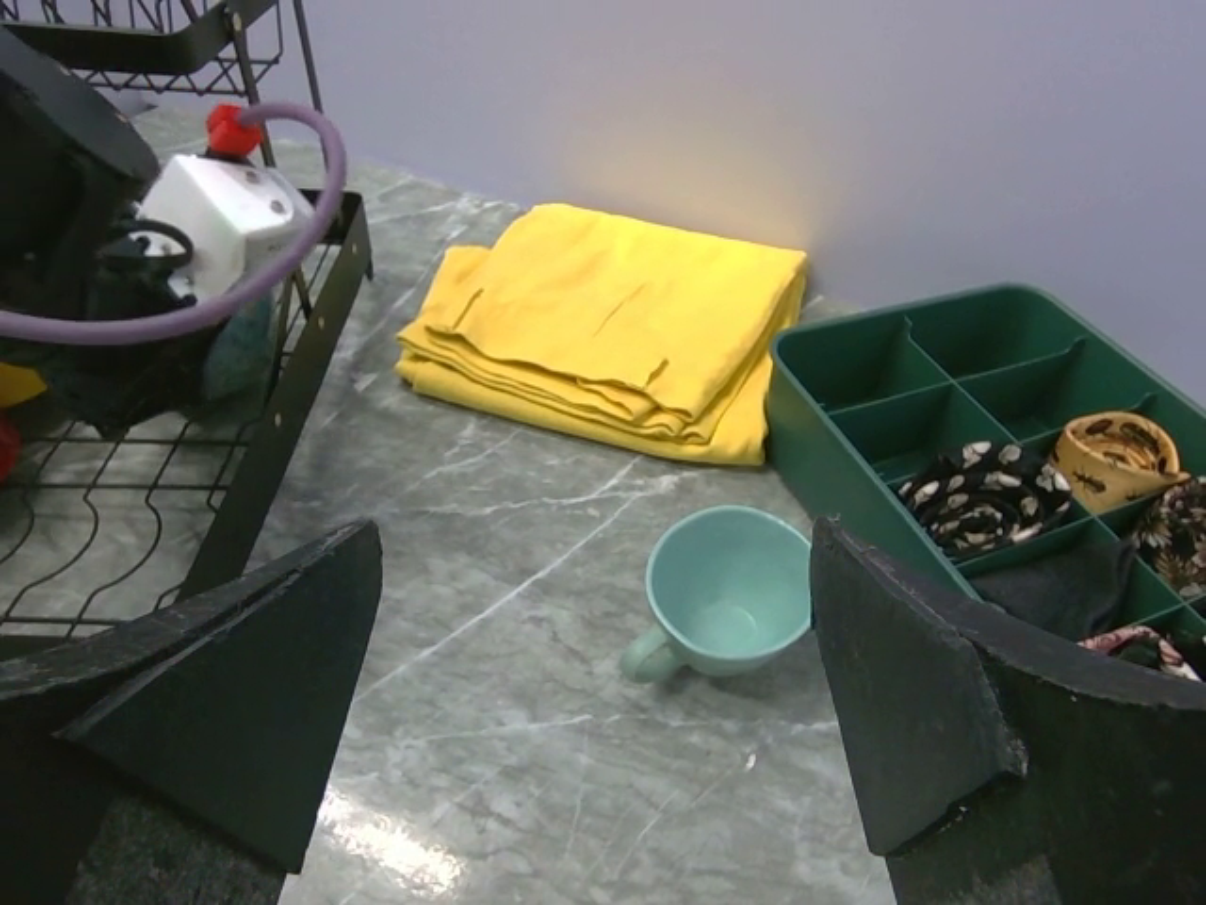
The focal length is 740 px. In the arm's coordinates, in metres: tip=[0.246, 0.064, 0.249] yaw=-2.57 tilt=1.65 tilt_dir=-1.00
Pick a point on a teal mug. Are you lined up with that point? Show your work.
Teal mug: at (726, 574)
Spot straight below the gripper: (583, 880)
Error right in the picture: about 0.073 m
Error up in the picture: about 0.149 m
Picture right, in the arm's axes = (cos(yaw), sin(yaw)) = (cos(-2.57), sin(-2.57)) = (-0.841, -0.541)
Picture up, in the arm's axes = (-sin(yaw), cos(yaw)) = (0.541, -0.841)
Move = error right * picture right + error up * picture up = 0.073 * (-0.841, -0.541) + 0.149 * (0.541, -0.841) = (0.019, -0.165) m
Goal = tip + move = (0.246, 0.064) + (0.019, -0.165) = (0.265, -0.101) m
Length of the move = sqrt(0.019^2 + (-0.165)^2) = 0.166 m
Lined up (within 0.02 m)? 0.166 >= 0.02, so no
